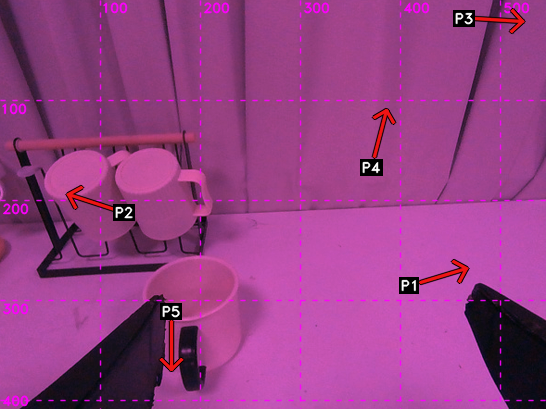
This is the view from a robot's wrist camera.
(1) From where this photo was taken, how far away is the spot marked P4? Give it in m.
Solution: 0.542 metres.
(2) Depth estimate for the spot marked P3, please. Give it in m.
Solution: 0.469 metres.
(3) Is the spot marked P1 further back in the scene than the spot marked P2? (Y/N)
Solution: Y.
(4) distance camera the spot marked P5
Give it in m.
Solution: 0.372 metres.
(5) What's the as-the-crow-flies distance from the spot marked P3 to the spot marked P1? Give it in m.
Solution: 0.325 metres.
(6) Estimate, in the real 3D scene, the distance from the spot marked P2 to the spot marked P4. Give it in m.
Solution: 0.435 metres.
